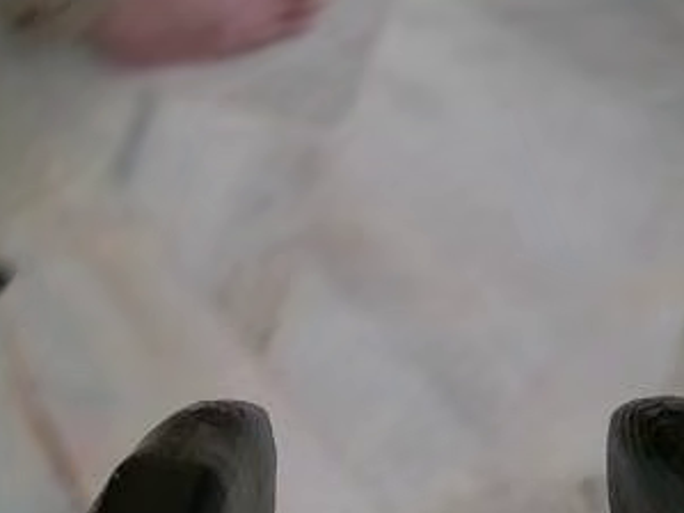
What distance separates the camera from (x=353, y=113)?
0.84 metres

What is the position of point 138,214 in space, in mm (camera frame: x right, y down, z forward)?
(-180, -36, 837)

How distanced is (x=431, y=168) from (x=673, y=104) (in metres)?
0.21

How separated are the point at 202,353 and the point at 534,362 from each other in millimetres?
272

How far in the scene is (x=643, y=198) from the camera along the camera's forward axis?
77.4 cm

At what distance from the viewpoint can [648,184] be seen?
778 mm

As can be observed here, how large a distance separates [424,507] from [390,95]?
0.36 meters

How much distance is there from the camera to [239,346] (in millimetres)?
774

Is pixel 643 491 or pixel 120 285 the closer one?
pixel 643 491

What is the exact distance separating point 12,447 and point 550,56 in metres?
0.57

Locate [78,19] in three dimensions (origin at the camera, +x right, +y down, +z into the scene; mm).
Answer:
(-212, -189, 783)

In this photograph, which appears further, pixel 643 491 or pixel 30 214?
pixel 30 214

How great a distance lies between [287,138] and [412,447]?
302 mm

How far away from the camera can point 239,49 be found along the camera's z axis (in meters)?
0.88

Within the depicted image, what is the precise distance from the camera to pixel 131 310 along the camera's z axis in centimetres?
80.5

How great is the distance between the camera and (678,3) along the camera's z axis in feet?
2.73

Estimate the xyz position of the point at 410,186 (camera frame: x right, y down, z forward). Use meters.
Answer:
(0.058, -0.058, 0.806)

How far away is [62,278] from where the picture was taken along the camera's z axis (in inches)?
32.52

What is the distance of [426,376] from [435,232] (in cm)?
12.8

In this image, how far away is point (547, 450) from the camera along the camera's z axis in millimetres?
683
